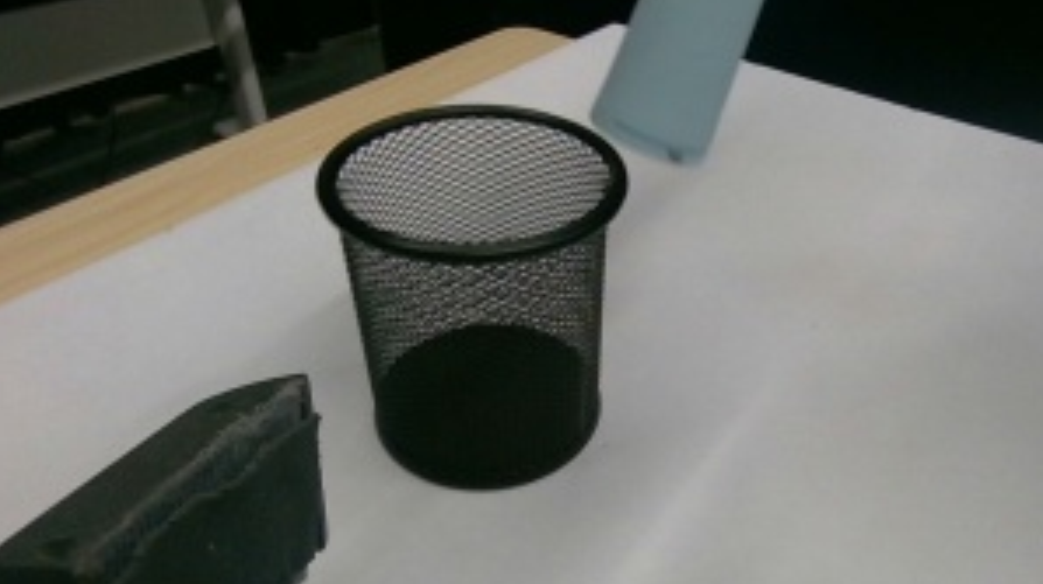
Confirm or deny: the black pen cup at [470, 190] is wider than 130 millimetres. No.
The black pen cup at [470, 190] — real length? Roughly is fine. Don't use digits. One hundred twenty-eight millimetres.
i need the depth for the black pen cup at [470, 190]
Roughly is fine. Don't use digits. Two hundred sixty-four millimetres.
